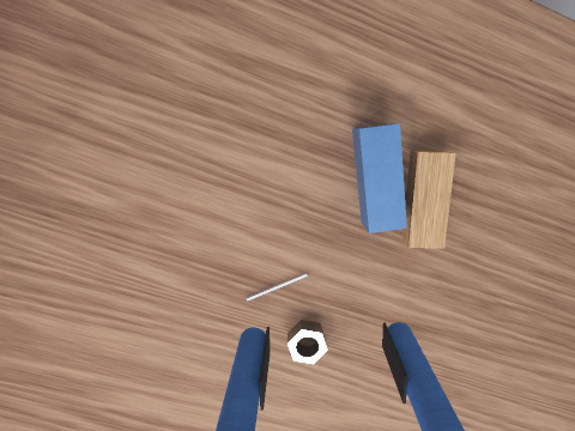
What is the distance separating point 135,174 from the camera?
1.217 feet

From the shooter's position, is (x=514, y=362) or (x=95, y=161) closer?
(x=95, y=161)

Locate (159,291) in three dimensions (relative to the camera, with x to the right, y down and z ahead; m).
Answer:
(-0.133, 0.080, 0.400)

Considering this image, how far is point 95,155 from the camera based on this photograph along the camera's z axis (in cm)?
36.7

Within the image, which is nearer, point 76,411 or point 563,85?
point 563,85

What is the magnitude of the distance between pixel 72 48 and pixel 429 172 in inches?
13.57

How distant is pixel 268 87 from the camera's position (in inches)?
13.79

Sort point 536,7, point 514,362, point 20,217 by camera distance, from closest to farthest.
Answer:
point 536,7, point 20,217, point 514,362

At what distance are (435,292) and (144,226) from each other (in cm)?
31.7

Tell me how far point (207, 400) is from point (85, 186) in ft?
0.881

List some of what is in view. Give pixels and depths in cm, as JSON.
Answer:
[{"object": "block", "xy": [380, 177], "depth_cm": 33.0}, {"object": "nut", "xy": [307, 351], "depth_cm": 40.5}]

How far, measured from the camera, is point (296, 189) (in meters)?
0.373

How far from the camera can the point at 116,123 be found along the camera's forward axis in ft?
1.181

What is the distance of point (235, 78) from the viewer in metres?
0.349

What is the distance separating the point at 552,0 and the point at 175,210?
4.572ft

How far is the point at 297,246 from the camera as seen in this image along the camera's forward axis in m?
0.387

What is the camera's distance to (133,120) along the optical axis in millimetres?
359

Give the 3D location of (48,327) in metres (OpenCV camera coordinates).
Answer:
(-0.250, 0.118, 0.410)
